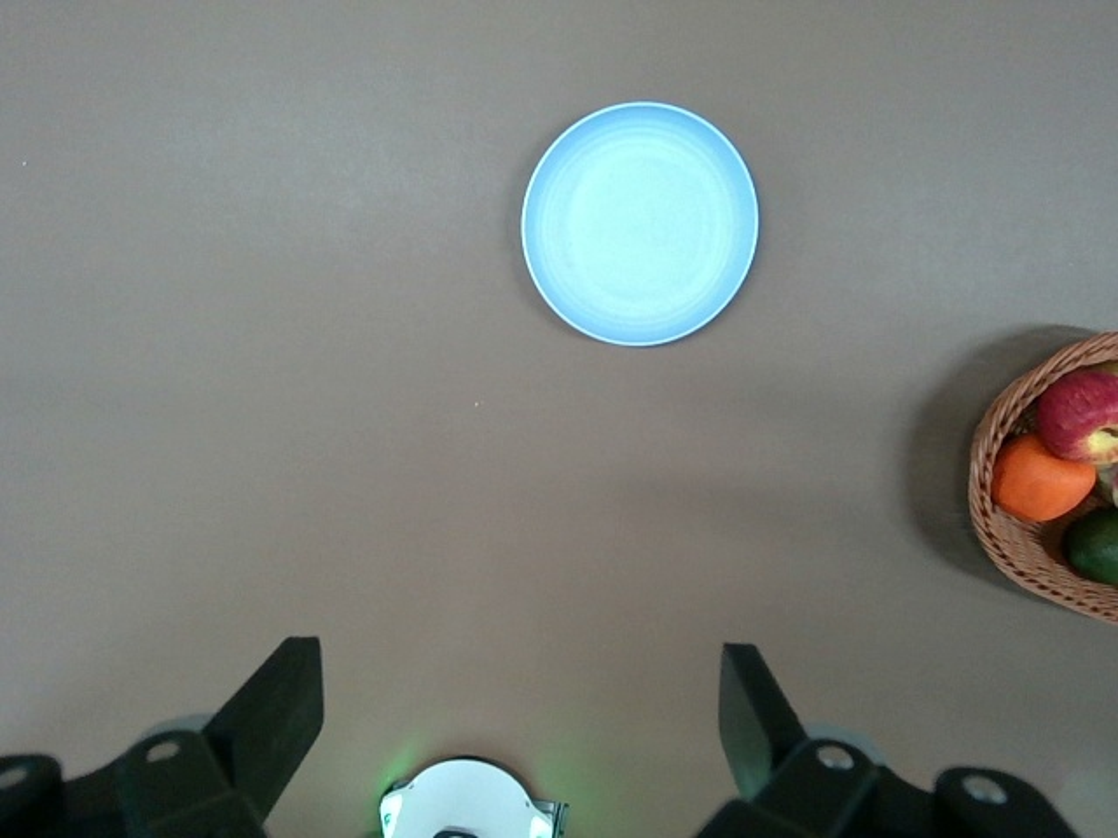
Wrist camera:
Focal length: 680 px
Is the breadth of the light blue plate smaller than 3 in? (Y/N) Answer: N.
